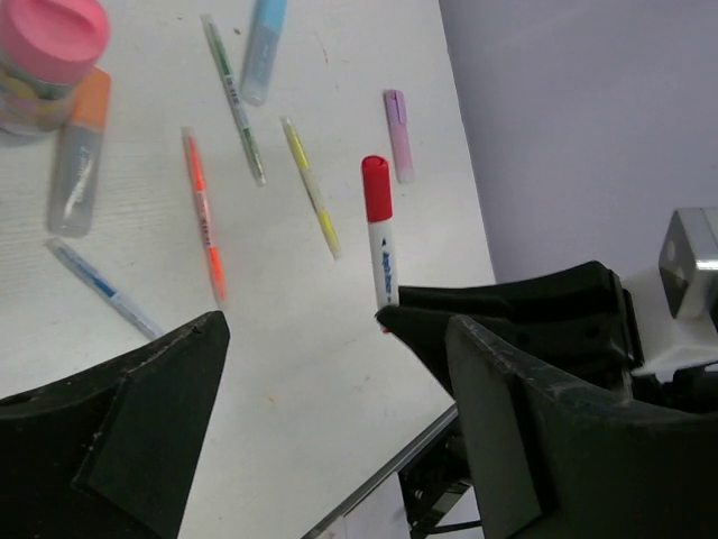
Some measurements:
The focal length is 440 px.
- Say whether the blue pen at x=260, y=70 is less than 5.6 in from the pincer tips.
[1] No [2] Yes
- 1
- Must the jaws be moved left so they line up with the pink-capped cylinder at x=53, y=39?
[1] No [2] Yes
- 2
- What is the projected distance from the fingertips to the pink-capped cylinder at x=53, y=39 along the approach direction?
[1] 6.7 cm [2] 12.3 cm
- 2
